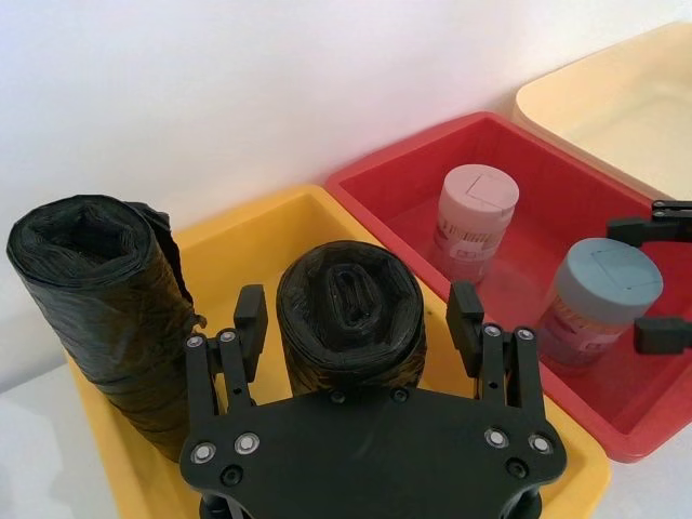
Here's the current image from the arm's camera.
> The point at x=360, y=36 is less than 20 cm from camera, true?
Nope.
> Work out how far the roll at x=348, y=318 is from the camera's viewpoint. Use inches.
I'd estimate 4.6 in.
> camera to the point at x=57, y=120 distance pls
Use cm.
The point at x=57, y=120 sits about 19.1 cm away.
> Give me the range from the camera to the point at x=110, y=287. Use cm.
12.9 cm.
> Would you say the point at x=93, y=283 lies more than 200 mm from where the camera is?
Nope.
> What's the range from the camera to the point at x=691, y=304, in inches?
That's 11.8 in.
